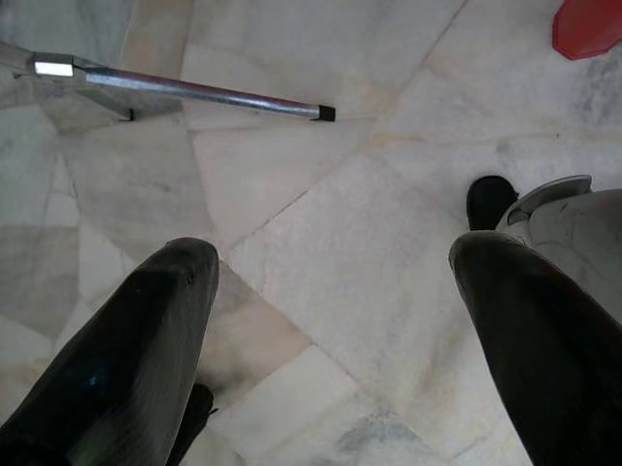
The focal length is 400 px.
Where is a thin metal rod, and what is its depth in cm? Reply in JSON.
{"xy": [107, 77], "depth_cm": 42.2}
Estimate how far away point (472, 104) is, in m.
0.582
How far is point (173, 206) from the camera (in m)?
0.741
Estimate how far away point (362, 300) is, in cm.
66.3
